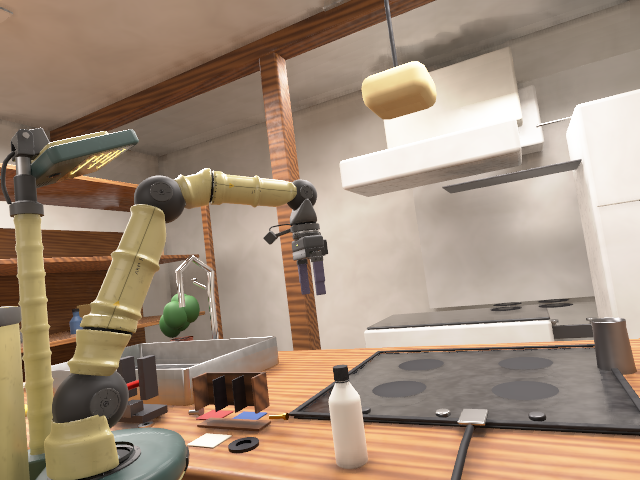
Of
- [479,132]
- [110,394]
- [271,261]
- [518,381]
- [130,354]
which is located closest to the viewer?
[110,394]

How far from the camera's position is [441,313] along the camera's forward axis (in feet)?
9.943

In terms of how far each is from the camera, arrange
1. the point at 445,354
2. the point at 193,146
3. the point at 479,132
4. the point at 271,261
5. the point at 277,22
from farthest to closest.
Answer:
the point at 193,146 > the point at 271,261 > the point at 277,22 > the point at 479,132 > the point at 445,354

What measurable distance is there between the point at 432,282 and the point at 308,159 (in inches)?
69.29

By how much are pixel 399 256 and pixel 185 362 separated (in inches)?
88.02

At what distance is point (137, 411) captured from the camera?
51.80 inches

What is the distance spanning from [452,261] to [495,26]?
1889 mm

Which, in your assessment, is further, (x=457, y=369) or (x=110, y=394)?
(x=457, y=369)

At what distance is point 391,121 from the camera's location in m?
3.365

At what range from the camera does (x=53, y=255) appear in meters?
3.323

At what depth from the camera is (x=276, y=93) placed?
9.543ft

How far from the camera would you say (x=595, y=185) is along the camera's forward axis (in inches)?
90.83

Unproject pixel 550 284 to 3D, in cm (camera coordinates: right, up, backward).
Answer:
(180.6, -34.9, -325.1)

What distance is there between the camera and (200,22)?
8.899 feet

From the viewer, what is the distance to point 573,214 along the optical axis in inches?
125.51

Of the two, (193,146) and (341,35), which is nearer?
(341,35)

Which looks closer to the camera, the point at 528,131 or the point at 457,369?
the point at 457,369

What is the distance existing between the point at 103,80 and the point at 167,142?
1.540 meters

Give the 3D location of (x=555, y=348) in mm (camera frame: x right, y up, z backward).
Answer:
(889, -409, -1566)

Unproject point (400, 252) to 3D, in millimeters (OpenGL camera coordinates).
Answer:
(746, -116, -3846)

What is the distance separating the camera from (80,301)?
346.3 centimetres

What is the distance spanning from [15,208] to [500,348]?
163.8 centimetres

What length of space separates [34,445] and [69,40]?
9.193 feet
